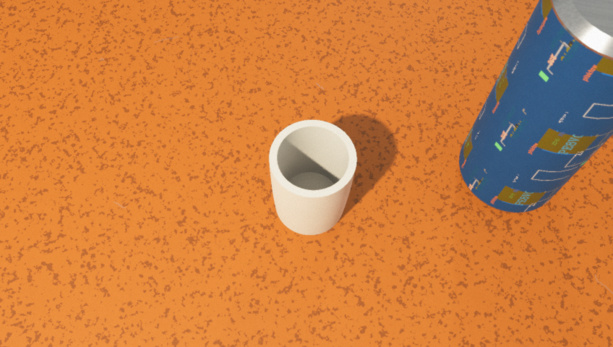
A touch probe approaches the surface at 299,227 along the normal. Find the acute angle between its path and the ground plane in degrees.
3°

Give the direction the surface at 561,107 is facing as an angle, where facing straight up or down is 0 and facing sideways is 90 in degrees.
90°

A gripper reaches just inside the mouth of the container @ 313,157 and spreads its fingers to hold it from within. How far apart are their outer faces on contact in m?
0.032 meters

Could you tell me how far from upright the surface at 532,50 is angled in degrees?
0°

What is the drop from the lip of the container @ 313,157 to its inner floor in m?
0.044 meters

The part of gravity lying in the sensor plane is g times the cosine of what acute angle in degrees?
64°

